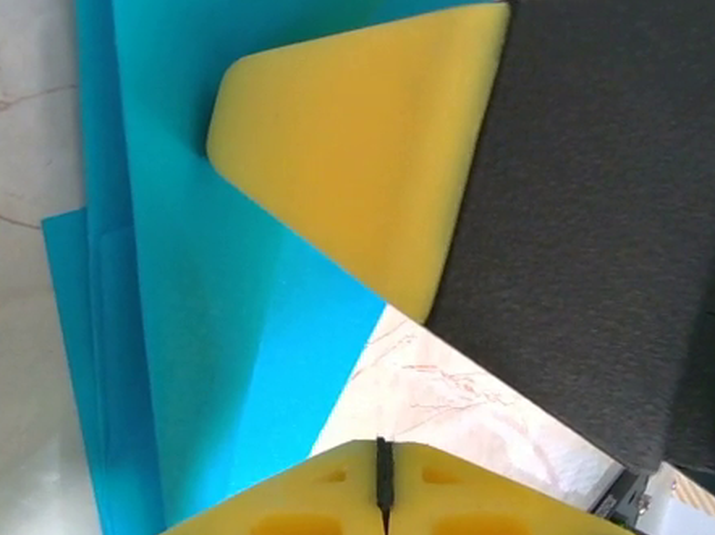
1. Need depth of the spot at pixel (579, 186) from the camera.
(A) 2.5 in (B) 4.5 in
A
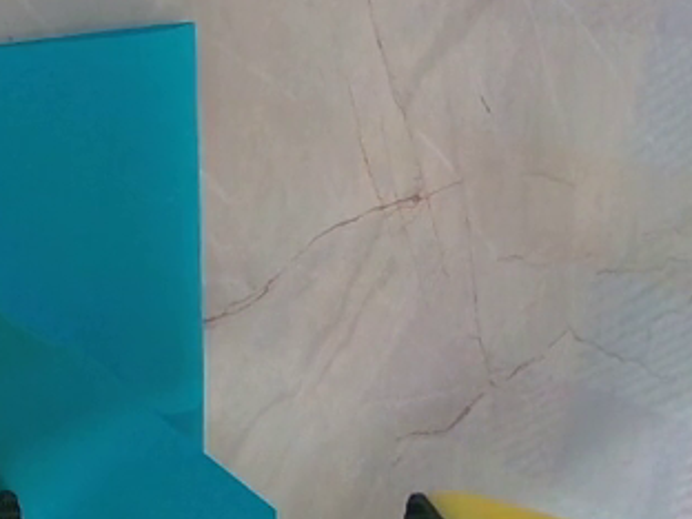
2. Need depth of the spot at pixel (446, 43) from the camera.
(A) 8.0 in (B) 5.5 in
B
